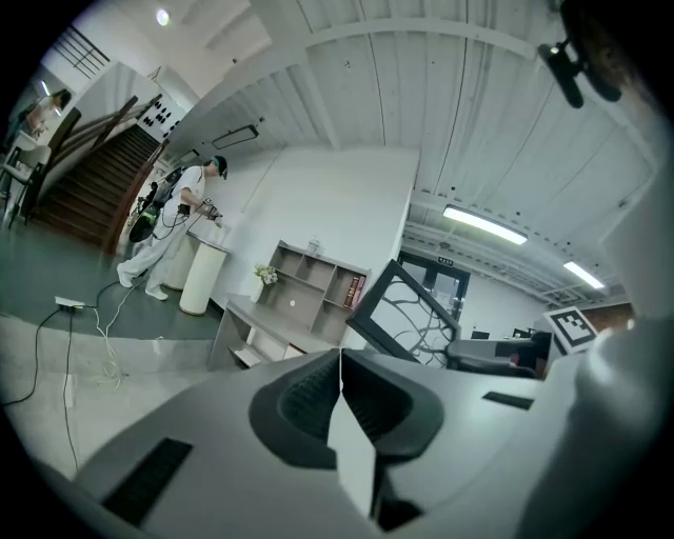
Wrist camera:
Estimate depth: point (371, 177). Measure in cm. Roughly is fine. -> roughly 148 centimeters
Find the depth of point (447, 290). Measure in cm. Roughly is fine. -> roughly 319 centimeters
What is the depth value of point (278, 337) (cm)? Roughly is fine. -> roughly 86 centimeters
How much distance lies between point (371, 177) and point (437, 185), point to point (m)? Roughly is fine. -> roughly 1.07 meters
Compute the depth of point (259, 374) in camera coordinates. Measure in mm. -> roughly 67 millimeters
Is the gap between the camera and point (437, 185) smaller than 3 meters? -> yes
